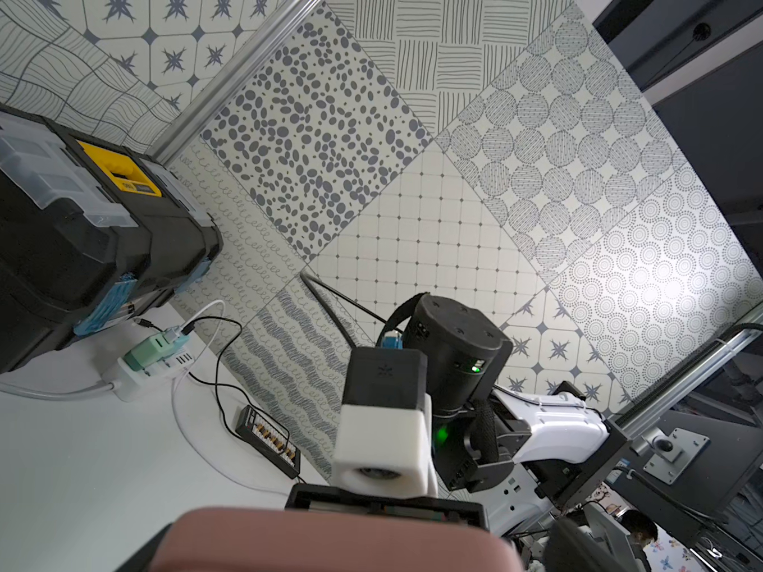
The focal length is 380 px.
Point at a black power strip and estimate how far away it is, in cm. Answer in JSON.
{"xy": [269, 438], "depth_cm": 67.2}
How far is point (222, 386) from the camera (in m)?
0.690
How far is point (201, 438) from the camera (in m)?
0.553
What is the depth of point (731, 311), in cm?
75.8
